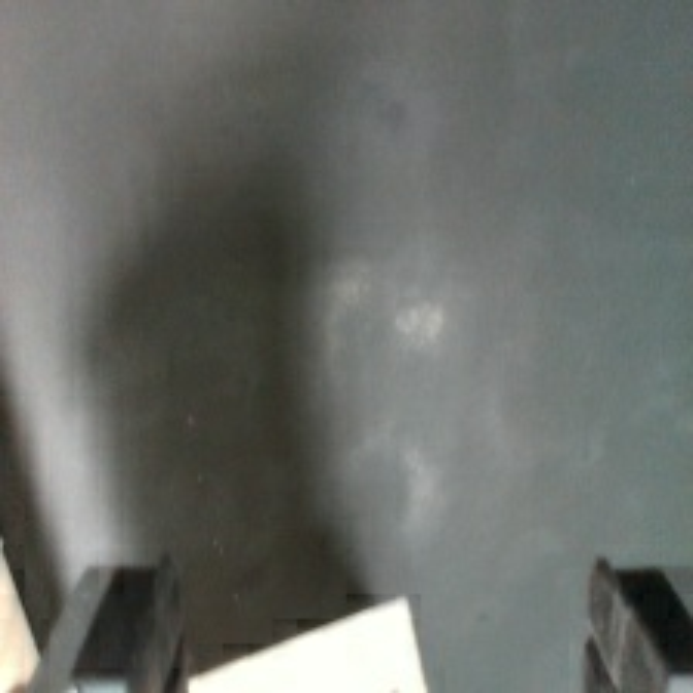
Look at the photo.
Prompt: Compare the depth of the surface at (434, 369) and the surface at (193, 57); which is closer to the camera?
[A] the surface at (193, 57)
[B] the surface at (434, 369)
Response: [A]

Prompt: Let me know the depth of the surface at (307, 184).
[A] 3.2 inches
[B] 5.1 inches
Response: [B]

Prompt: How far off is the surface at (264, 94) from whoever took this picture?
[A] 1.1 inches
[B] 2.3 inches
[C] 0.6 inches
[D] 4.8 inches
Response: [D]

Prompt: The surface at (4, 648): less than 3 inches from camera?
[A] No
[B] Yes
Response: [A]

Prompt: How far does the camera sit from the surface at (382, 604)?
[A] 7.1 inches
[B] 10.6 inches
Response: [A]

